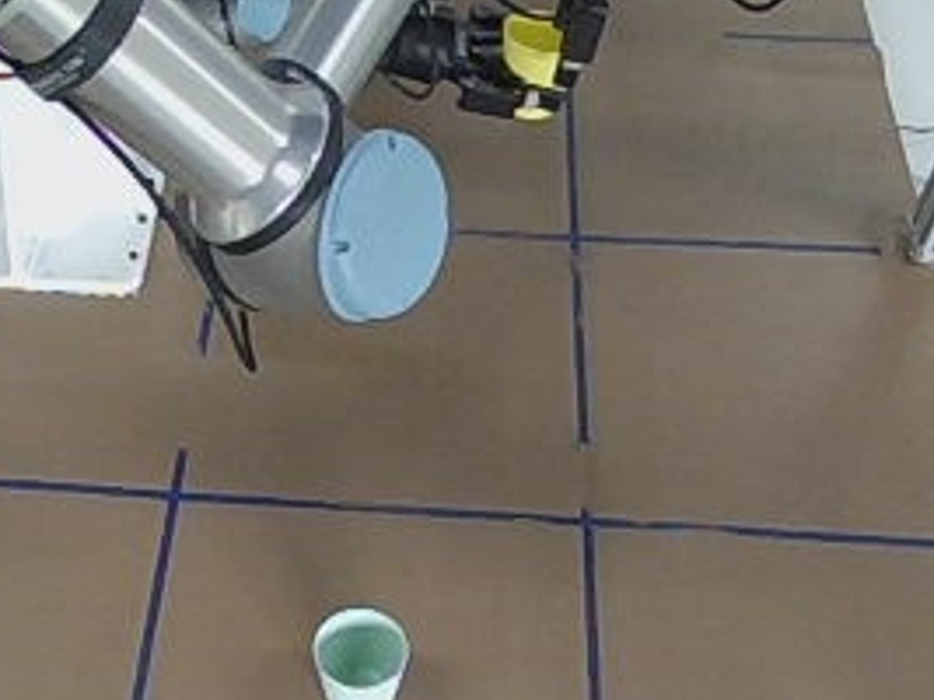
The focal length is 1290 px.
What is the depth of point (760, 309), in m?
1.401
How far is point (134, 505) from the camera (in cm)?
124.6
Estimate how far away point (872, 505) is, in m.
1.249
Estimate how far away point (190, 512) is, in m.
1.240
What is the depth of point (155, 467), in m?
1.271
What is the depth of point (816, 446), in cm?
129.5
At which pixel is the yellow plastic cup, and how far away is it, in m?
(533, 47), 1.271 m
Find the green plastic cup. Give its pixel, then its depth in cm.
(362, 652), 112.6 cm
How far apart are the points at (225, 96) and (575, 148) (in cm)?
90.9
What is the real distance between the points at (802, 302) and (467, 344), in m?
0.373
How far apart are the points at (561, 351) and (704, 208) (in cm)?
30.0
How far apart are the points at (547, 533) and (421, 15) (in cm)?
51.2
